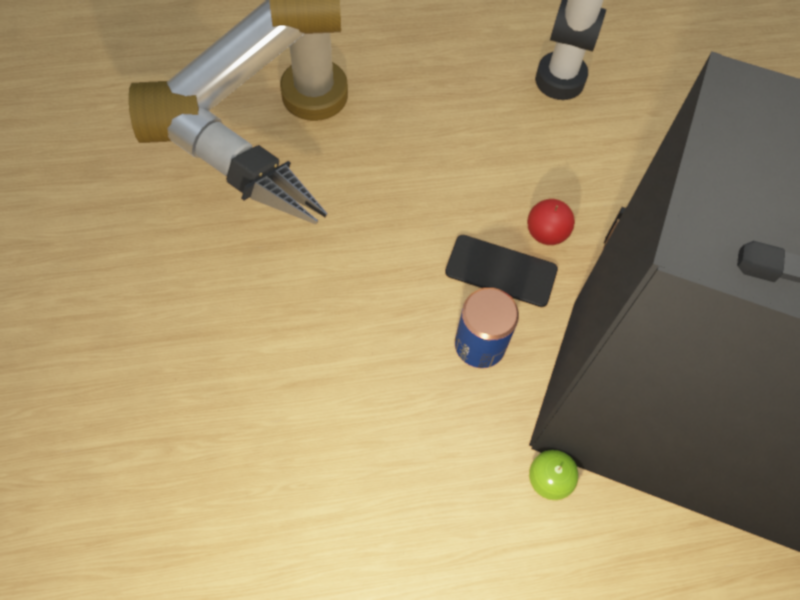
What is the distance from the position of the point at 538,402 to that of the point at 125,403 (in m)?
0.560

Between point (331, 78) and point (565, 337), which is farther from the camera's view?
point (331, 78)

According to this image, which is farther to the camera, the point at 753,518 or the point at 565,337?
the point at 565,337

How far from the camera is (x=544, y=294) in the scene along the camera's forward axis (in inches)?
43.62

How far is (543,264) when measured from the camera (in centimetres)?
113.0

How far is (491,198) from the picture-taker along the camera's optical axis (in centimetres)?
118.9

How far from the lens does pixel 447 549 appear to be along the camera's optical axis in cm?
95.2

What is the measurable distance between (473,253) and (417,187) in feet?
0.485

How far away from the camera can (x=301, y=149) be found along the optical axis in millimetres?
1218

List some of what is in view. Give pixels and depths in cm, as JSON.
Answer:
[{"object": "can", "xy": [486, 327], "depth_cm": 96.9}, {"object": "phone", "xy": [502, 270], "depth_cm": 112.3}]

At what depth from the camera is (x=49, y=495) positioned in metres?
0.964

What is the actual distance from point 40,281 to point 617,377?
0.821 meters

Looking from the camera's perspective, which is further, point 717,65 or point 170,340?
point 170,340

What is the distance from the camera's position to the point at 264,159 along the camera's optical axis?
1.043 metres

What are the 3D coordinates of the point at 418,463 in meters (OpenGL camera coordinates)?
(0.024, -0.215, -0.999)

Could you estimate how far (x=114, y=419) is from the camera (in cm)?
101.1

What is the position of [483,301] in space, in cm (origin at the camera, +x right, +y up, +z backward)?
(10.8, -0.2, -98.5)

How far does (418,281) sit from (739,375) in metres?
0.545
